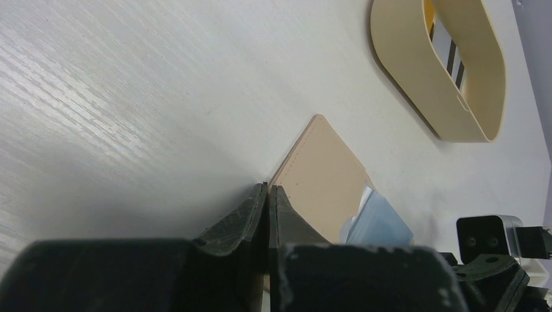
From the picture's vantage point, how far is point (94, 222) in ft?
0.351

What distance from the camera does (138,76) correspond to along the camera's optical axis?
116 millimetres

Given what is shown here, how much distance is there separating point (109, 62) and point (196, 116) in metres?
0.040

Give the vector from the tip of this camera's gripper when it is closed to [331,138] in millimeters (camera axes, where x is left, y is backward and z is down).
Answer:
(-38, -37, -30)

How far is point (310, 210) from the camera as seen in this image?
6.76 inches

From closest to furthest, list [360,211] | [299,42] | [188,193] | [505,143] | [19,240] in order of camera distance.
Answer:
[19,240]
[188,193]
[299,42]
[360,211]
[505,143]

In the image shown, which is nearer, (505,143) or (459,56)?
(459,56)

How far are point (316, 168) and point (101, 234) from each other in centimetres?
11.8

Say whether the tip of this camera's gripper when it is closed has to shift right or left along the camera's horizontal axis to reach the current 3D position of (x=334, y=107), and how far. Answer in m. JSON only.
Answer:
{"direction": "right", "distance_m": 0.042}

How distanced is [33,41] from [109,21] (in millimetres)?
26

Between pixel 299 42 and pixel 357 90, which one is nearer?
pixel 299 42

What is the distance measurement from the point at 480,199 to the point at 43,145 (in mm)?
445

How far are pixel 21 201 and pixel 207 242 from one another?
0.072 metres

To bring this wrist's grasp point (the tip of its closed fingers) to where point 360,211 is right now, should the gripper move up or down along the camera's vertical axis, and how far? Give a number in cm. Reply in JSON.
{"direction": "down", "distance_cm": 2.1}

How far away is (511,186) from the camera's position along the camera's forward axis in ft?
1.528

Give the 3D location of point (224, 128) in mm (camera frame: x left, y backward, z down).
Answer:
(28, -140, -15)

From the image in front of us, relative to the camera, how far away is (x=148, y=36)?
11.8cm

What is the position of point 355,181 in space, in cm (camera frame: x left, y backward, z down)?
(-5.3, -19.9, 1.5)

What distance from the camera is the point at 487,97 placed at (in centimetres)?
29.7

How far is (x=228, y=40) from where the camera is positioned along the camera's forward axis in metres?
0.141

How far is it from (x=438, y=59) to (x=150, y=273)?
21.3 cm

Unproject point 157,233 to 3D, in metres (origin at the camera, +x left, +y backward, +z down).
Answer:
(0.053, -0.121, 0.032)

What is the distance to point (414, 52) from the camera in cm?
19.2

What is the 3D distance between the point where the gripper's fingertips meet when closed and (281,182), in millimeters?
11

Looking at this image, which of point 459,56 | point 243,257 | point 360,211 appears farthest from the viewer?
point 459,56

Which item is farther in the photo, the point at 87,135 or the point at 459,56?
the point at 459,56

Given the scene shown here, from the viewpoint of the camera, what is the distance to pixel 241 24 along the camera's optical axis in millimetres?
145
